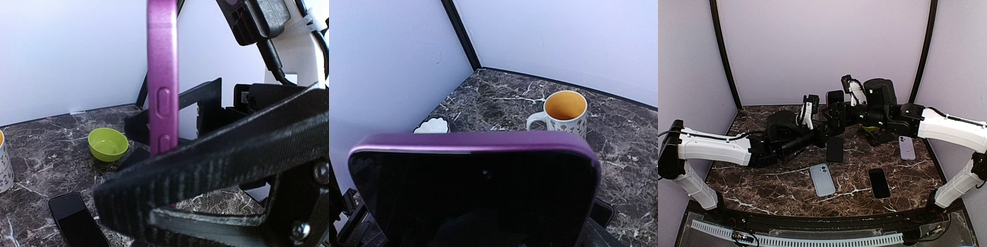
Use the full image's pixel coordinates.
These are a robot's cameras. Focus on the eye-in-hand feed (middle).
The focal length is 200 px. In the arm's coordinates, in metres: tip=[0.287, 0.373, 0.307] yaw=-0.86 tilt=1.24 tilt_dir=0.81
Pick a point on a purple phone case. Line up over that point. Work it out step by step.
Purple phone case: pixel (474, 141)
Going straight down, the gripper lands at: (493, 229)
Offset right in the picture ≈ 0.015 m (measured in the arm's xy plane; from this camera angle, the point appears left of the landing spot)
Offset up in the picture ≈ 0.003 m
Picture right, in the arm's axes = (cos(yaw), sin(yaw)) = (cos(-0.86), sin(-0.86)) = (0.652, -0.758)
Picture up, in the arm's axes = (-sin(yaw), cos(yaw)) = (0.758, 0.652)
Move = offset right × picture right + offset up × picture up = 0.015 × (0.652, -0.758) + 0.003 × (0.758, 0.652) = (0.012, -0.009) m
New position = tip + move = (0.287, 0.373) + (0.012, -0.009) = (0.299, 0.364) m
Distance to move = √(0.012² + (-0.009)²) = 0.015 m
Lined up before moving (within 0.02 m)? 0.015 < 0.02, so yes
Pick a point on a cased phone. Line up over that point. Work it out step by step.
Cased phone: pixel (485, 244)
Going straight down, the gripper lands at: (493, 229)
Offset right in the picture ≈ 0.005 m (measured in the arm's xy plane; from this camera angle, the point appears left of the landing spot)
Offset up in the picture ≈ -0.014 m
Picture right, in the arm's axes = (cos(yaw), sin(yaw)) = (cos(-0.86), sin(-0.86)) = (0.652, -0.758)
Picture up, in the arm's axes = (-sin(yaw), cos(yaw)) = (0.758, 0.652)
Move = offset right × picture right + offset up × picture up = 0.005 × (0.652, -0.758) + (-0.014) × (0.758, 0.652) = (-0.007, -0.013) m
New position = tip + move = (0.287, 0.373) + (-0.007, -0.013) = (0.280, 0.360) m
Distance to move = √((-0.007)² + (-0.013)²) = 0.015 m
Lined up before moving (within 0.02 m)? 0.015 < 0.02, so yes
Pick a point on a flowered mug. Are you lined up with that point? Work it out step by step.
Flowered mug: pixel (565, 111)
Going straight down, the gripper lands at: (493, 229)
Offset right in the picture ≈ 0.097 m
Offset up in the picture ≈ 0.291 m
Picture right, in the arm's axes = (cos(yaw), sin(yaw)) = (cos(-0.86), sin(-0.86)) = (0.652, -0.758)
Picture up, in the arm's axes = (-sin(yaw), cos(yaw)) = (0.758, 0.652)
Move = offset right × picture right + offset up × picture up = 0.097 × (0.652, -0.758) + 0.291 × (0.758, 0.652) = (0.284, 0.116) m
New position = tip + move = (0.287, 0.373) + (0.284, 0.116) = (0.571, 0.489) m
Distance to move = √(0.284² + 0.116²) = 0.307 m
Lined up (within 0.02 m)? 0.307 ≥ 0.02, so no
